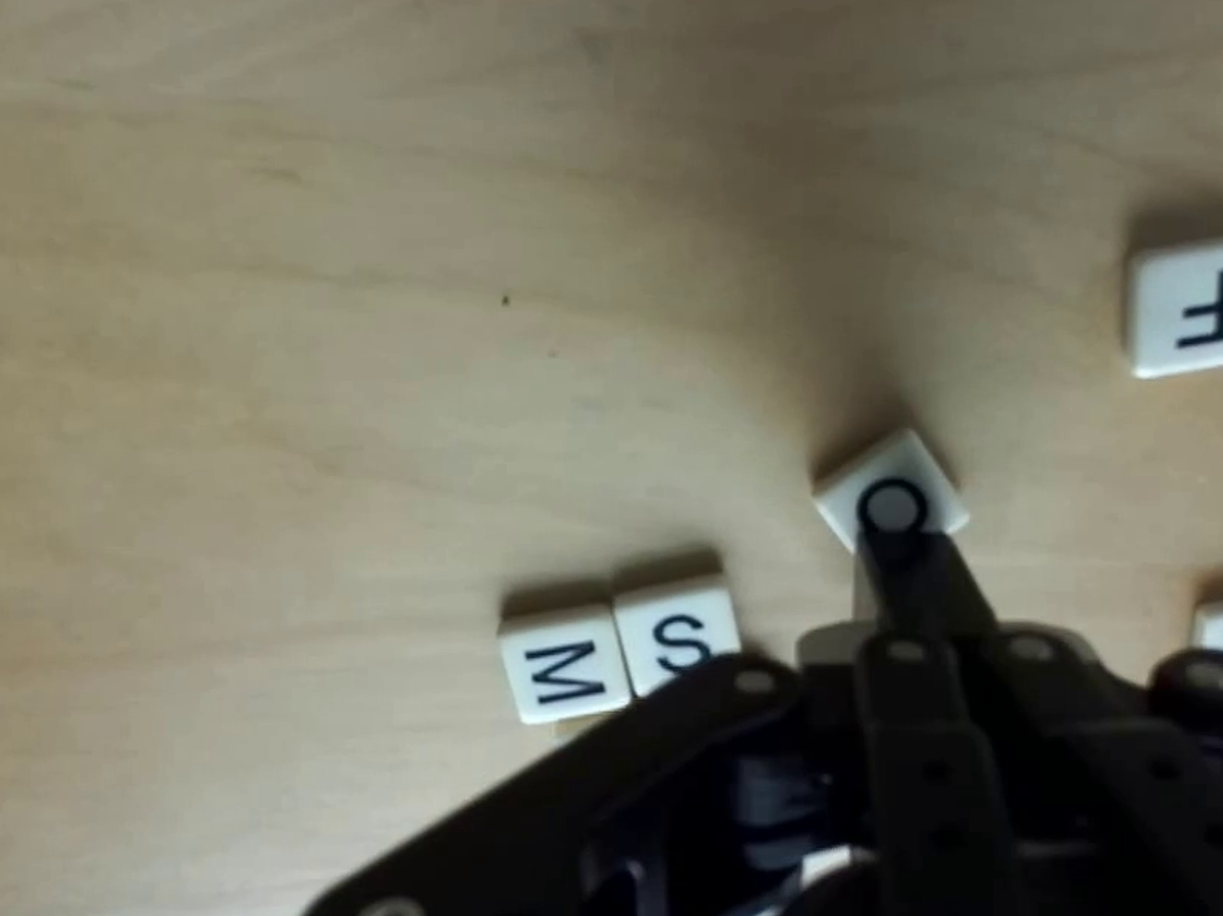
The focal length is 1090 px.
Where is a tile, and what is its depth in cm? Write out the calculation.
Pixel: (1192, 325)
Endpoints: (1190, 247), (1207, 368)
Apparent span = √((1207 − 1190)² + (368 − 247)²) = 122 px
Real span ≈ 1.8 cm
Depth = focal length × real span ÷ apparent span = 1090 × 1.8 ÷ 122 = 16.1 cm
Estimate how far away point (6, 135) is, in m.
0.14
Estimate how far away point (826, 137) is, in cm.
14.6
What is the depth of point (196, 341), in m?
0.15
